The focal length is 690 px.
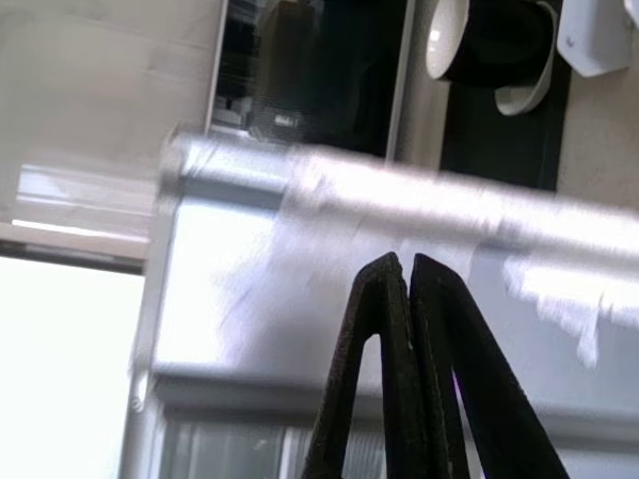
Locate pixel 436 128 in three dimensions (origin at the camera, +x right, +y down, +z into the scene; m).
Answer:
(0.162, -0.151, 0.966)

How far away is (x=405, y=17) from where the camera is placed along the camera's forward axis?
1.06 m

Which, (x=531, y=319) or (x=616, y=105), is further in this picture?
(x=616, y=105)

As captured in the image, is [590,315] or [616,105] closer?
[590,315]

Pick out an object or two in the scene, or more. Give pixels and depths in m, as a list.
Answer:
- mug (489, 36): 0.634 m
- microwave (308, 42): 1.040 m

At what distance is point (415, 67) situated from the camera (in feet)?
3.49

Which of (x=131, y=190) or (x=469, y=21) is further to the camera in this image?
(x=131, y=190)

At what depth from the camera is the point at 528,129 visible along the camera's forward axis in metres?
0.69

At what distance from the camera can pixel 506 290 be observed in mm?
186

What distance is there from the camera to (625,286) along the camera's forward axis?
7.69 inches

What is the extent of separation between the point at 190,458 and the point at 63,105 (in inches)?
37.49

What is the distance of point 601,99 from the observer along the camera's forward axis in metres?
0.58

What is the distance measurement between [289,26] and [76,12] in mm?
616

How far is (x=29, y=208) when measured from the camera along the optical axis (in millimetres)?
1377

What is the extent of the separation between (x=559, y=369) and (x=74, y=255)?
60.6 cm

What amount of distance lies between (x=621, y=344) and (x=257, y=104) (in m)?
0.89

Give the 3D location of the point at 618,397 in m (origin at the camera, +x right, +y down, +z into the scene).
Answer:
(0.088, 0.046, 0.196)

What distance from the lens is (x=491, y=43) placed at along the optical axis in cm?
63.6
